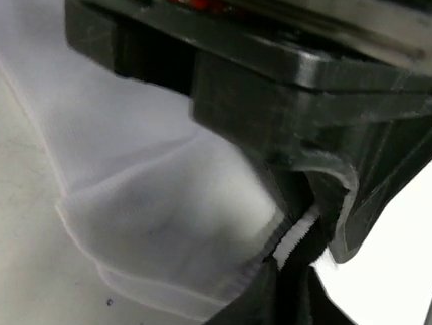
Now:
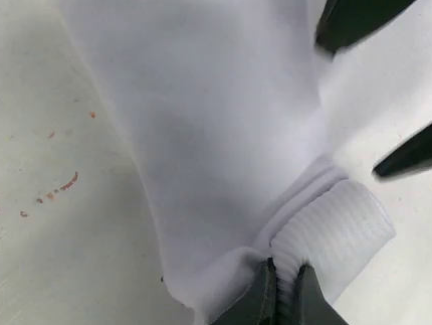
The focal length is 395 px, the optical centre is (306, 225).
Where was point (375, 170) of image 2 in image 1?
moved
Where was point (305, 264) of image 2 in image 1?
moved
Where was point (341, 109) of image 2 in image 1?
hidden
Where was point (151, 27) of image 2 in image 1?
[8, 35]
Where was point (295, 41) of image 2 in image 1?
hidden
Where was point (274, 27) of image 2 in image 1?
hidden
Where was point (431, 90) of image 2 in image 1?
hidden
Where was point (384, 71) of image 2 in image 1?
hidden
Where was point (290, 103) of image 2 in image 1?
hidden
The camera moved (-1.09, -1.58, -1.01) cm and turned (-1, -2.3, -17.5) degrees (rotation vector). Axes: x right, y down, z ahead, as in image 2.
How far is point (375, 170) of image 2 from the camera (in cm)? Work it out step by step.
In image 1: it moved, so can't triangulate
Depth ≈ 11.6 cm
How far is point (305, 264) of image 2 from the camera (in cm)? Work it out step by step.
In image 1: it moved, so can't triangulate
Depth ≈ 14.4 cm
